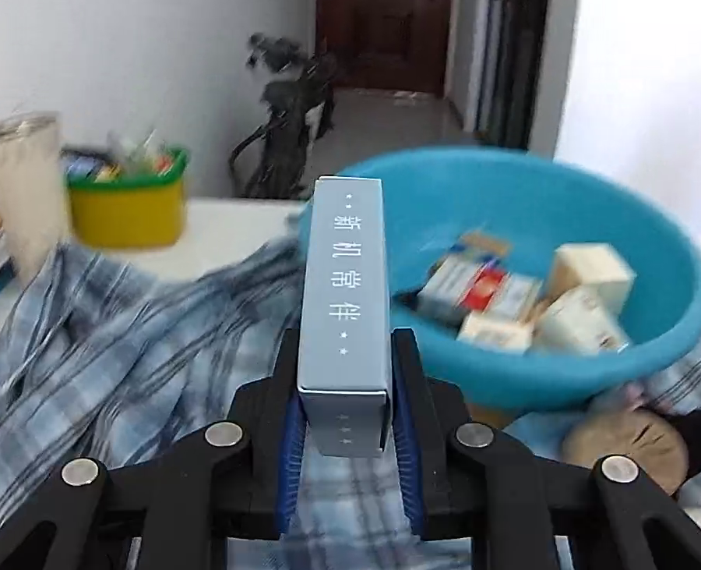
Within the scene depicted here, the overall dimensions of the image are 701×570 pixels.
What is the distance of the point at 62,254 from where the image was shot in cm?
38.3

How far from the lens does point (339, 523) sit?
0.867ft

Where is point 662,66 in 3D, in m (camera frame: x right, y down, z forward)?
(1.144, -0.746, 1.332)

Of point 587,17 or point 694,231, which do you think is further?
point 694,231

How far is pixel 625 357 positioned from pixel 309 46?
3969 millimetres

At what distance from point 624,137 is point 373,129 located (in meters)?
2.073

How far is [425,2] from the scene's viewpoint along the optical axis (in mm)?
3563

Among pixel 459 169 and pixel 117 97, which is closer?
pixel 459 169

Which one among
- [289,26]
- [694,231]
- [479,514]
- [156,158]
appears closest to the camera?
[479,514]

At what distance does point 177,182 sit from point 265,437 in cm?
45.4

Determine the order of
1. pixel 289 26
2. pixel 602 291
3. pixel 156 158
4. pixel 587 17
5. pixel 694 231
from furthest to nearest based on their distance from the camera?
pixel 289 26 → pixel 694 231 → pixel 587 17 → pixel 156 158 → pixel 602 291

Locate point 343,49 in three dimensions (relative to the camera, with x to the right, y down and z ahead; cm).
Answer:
(-5.7, -206.2, 386.0)

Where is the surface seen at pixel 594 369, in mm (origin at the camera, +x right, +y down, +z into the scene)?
(135, 51, 241)

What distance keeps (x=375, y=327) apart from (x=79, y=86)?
38.72 inches

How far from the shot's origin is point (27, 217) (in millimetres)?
367

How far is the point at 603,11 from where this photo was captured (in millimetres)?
1258

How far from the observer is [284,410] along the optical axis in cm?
9.1

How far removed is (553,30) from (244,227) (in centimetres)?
156.9

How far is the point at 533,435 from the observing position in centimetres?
27.7

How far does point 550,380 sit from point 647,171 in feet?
5.780

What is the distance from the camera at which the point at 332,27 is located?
374.7cm

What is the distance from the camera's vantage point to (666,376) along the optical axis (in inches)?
13.91

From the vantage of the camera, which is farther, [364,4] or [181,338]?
[364,4]
